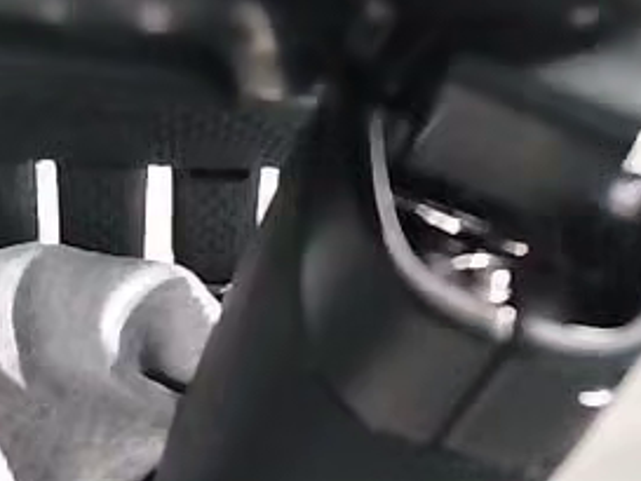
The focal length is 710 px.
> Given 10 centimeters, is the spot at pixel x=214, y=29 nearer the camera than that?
yes
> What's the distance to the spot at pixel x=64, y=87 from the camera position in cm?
Roughly 6.5 centimeters from the viewpoint.
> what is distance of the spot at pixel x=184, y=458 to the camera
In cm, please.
Close to 6.9 centimeters.
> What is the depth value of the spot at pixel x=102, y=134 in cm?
Estimated at 8.2 centimeters.
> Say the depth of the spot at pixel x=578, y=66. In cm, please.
The depth is 5.7 centimeters.
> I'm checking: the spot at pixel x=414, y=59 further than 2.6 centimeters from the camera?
yes
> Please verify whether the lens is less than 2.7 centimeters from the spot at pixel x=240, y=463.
no
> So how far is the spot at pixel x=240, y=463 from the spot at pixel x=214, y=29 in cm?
About 3.6 centimeters.
